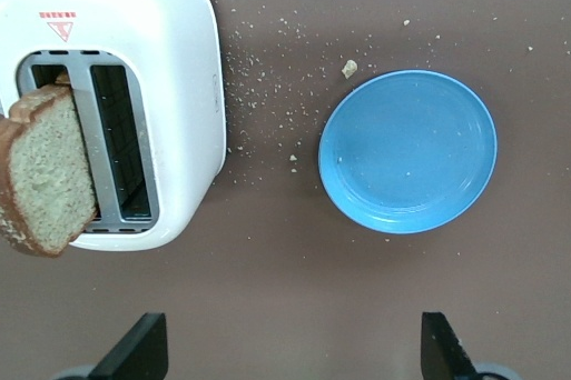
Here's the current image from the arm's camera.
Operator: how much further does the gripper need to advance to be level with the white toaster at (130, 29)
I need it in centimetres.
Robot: Approximately 13.9 centimetres.
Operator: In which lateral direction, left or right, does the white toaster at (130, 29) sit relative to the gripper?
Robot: I'd say left.
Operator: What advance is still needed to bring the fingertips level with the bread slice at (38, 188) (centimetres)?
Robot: 12.0 centimetres from the fingertips.
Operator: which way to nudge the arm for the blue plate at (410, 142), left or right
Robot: Right, no doubt.
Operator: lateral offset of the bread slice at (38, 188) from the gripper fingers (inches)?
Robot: 7.0 inches left, roughly.
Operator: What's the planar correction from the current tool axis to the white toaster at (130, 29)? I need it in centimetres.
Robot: Move the gripper 12.0 centimetres left and 13.9 centimetres up.
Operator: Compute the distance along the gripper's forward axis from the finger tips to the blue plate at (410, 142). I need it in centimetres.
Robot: That'd be 33.4 centimetres.
